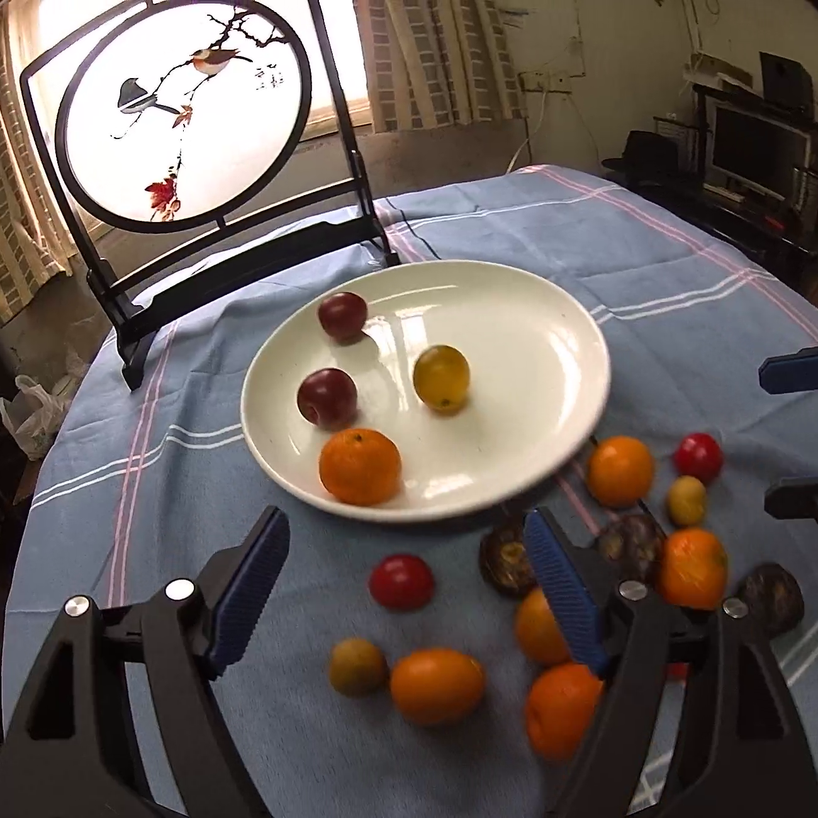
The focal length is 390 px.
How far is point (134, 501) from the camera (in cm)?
24.9
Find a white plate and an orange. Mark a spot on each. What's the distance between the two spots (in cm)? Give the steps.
White plate: pixel (535, 350), depth ≈ 27.4 cm
Orange: pixel (360, 461), depth ≈ 19.1 cm
Offset across the image ≈ 13.8 cm
Depth offset = 27.4 − 19.1 = 8.3 cm
Distance = √(offset across the image² + depth offset²) = √(13.8² + 8.3²) = 16.1 cm
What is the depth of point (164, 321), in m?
0.410
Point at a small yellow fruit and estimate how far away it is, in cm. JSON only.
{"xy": [686, 498], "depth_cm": 15.9}
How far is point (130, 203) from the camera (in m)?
0.299
